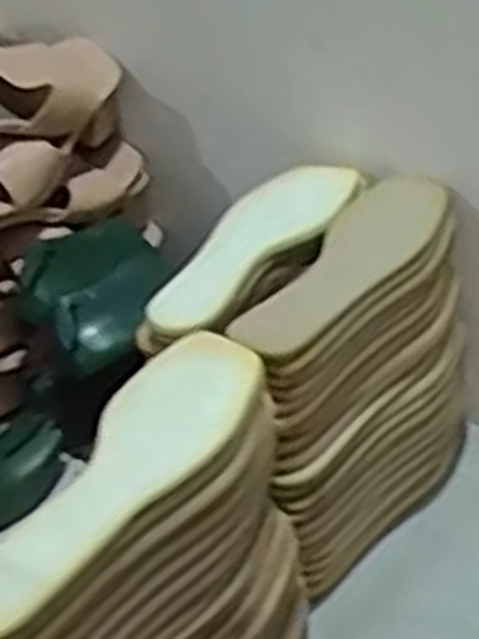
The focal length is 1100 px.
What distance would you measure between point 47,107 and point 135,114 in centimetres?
12.6

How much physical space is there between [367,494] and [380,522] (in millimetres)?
41

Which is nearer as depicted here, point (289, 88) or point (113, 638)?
point (113, 638)

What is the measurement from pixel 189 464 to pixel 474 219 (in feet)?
1.169

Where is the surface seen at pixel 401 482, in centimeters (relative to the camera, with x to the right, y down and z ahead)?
(13.2, 13.3, 89.5)

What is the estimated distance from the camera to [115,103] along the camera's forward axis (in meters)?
1.089

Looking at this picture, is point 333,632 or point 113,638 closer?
point 113,638

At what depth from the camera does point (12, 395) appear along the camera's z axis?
1.055 m

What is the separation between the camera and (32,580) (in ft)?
1.854

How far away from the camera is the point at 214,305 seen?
0.818 meters

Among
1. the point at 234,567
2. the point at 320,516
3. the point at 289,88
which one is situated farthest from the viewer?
the point at 289,88

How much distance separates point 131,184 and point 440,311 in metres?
0.384

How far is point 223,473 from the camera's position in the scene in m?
0.655

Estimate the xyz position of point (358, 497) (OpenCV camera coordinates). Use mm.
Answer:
(92, 138, 855)

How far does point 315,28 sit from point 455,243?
0.692 ft

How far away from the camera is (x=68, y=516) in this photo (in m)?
0.590

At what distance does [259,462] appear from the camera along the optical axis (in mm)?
703

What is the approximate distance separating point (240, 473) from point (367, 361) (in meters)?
0.172

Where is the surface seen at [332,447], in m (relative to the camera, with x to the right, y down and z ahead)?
(0.068, 0.093, 0.802)

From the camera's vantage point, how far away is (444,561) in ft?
2.769

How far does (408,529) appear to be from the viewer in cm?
90.0

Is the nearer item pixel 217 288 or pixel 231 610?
pixel 231 610

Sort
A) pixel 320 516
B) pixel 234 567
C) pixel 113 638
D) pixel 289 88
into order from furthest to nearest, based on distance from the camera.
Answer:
1. pixel 289 88
2. pixel 320 516
3. pixel 234 567
4. pixel 113 638
